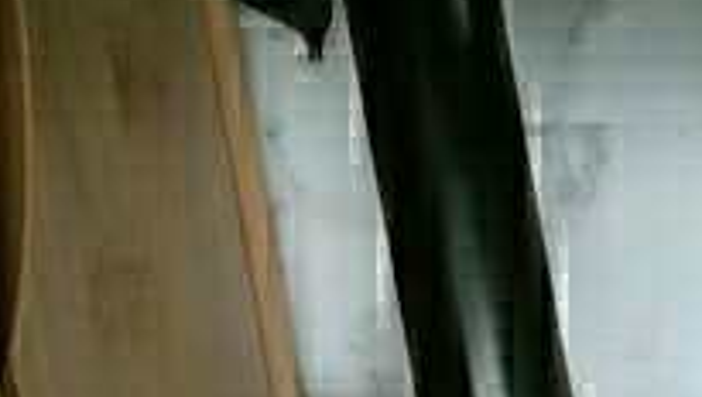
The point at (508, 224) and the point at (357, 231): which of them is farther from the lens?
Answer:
the point at (357, 231)
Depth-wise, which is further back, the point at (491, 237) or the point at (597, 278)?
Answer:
the point at (597, 278)
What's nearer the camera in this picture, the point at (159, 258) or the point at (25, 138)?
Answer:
the point at (25, 138)
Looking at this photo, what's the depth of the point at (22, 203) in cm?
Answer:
12.8 centimeters
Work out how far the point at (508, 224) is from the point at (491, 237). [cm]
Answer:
0.3 centimeters
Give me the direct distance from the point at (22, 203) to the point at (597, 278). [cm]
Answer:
13.5 centimeters
